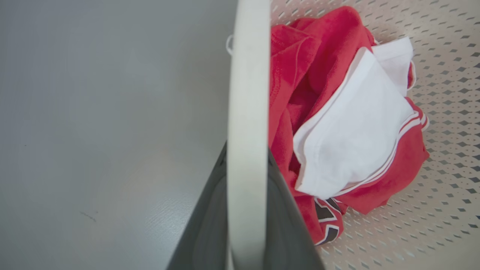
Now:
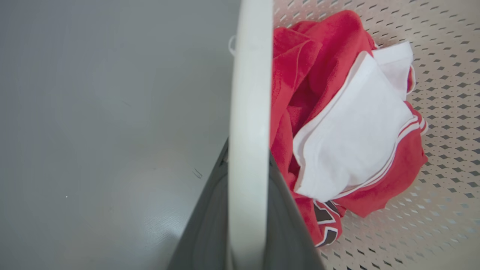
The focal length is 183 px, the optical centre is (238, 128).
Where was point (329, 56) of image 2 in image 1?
moved
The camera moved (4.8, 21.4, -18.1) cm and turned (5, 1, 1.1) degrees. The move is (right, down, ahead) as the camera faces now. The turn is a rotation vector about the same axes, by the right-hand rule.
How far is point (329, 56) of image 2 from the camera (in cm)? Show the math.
Same point in image 1: it moved, so can't triangulate
Depth by eye ~ 13.5 cm
